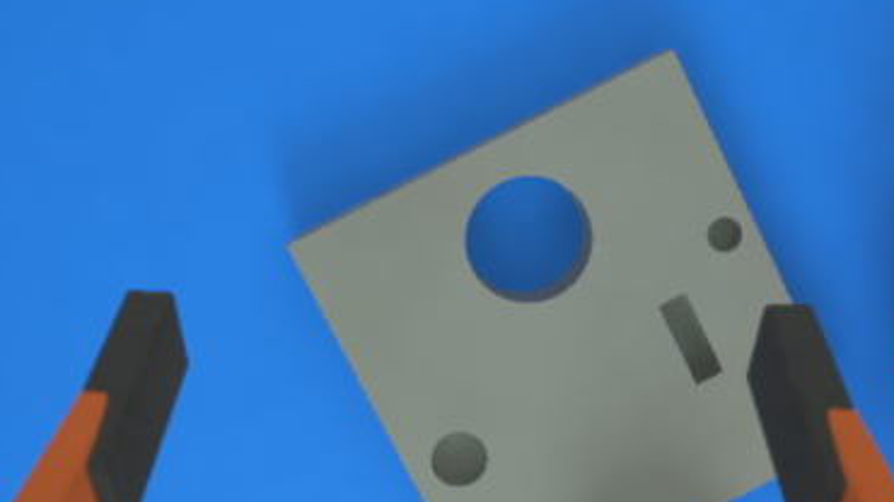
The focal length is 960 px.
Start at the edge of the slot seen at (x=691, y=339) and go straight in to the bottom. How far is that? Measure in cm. 1.5
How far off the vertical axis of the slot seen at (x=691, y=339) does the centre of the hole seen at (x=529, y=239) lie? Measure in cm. 8.2
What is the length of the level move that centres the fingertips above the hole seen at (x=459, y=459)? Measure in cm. 12.1
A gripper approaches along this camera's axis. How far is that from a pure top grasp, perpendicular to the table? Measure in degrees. 10
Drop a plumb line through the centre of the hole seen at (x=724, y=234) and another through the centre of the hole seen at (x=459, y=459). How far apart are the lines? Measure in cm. 14.7
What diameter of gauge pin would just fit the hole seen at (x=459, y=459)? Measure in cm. 2.4
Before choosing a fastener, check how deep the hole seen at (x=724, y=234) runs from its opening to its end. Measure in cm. 1.1
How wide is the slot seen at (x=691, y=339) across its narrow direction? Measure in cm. 1.3
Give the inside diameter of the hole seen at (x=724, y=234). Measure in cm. 1.5
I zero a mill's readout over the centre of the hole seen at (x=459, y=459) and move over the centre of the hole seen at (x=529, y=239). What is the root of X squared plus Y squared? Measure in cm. 9.8
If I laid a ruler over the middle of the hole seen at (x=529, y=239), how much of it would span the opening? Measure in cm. 5.4
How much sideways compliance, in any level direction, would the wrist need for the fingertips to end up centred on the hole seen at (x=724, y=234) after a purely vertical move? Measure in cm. 13.0
